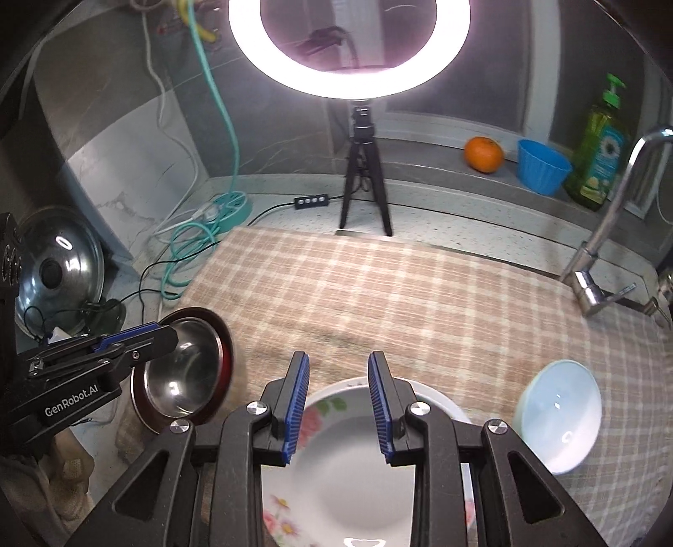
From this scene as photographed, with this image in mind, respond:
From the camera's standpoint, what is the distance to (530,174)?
1.050 ft

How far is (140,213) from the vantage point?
417 mm

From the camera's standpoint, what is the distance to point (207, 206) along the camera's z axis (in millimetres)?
455

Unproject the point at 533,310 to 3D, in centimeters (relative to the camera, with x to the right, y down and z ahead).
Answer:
(26.0, 2.4, 27.2)

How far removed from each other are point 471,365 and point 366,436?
0.443ft

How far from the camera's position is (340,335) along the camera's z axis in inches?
11.35

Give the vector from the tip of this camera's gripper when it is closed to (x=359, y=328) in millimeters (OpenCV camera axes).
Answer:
(23, 5, 163)

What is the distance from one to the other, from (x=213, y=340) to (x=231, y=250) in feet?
0.680

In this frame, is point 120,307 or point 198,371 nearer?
point 198,371

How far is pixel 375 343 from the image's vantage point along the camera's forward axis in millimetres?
277

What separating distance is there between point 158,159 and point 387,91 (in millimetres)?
490

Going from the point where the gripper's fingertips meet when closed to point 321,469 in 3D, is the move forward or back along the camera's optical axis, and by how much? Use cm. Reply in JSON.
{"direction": "forward", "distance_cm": 6.1}

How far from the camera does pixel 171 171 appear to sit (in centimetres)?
46.0

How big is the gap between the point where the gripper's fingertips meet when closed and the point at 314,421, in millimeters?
102

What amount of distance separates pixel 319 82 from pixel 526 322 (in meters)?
0.393

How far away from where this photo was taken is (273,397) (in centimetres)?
8.7

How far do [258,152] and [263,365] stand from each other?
439 mm

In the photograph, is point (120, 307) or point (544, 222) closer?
point (544, 222)

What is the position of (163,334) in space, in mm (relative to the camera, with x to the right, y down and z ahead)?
(-116, 28, 144)

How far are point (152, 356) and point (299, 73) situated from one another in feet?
1.066

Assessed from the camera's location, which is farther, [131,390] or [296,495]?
[131,390]

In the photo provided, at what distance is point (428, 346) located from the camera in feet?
0.879

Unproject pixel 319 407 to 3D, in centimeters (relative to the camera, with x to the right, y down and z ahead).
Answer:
(-1.6, 9.6, 20.2)

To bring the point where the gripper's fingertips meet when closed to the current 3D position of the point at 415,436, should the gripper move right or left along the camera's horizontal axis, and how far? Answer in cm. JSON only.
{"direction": "right", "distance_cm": 2.3}

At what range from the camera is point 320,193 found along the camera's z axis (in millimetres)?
507

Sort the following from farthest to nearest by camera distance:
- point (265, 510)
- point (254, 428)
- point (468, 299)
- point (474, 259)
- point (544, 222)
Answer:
point (544, 222), point (474, 259), point (468, 299), point (265, 510), point (254, 428)

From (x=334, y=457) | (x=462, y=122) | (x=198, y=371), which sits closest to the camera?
(x=334, y=457)
